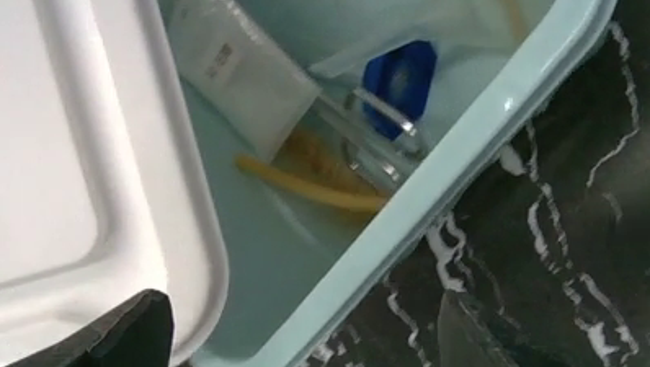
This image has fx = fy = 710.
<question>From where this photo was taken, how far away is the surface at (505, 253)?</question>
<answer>roughly 14.0 in</answer>
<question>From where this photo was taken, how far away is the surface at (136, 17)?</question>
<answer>roughly 8.4 in</answer>
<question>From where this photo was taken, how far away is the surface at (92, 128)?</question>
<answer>roughly 8.3 in</answer>
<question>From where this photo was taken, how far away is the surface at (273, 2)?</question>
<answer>roughly 16.2 in</answer>
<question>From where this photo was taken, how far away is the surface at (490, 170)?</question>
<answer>roughly 14.0 in</answer>
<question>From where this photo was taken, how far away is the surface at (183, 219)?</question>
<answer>roughly 8.5 in</answer>
